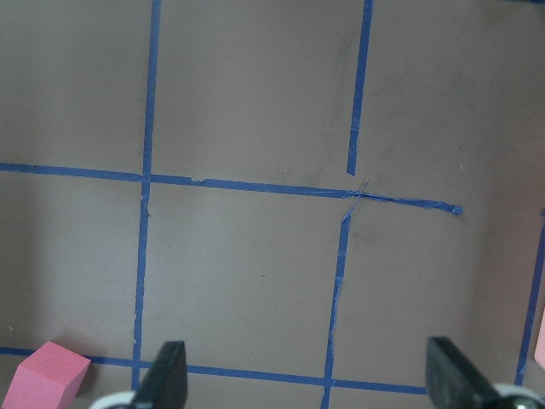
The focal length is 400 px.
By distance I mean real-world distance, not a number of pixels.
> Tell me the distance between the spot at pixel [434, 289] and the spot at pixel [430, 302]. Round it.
0.02 m
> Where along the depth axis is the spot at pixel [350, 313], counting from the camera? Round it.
0.48 m
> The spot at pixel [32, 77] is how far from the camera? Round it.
0.46 m
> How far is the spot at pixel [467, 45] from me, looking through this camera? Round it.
0.44 m
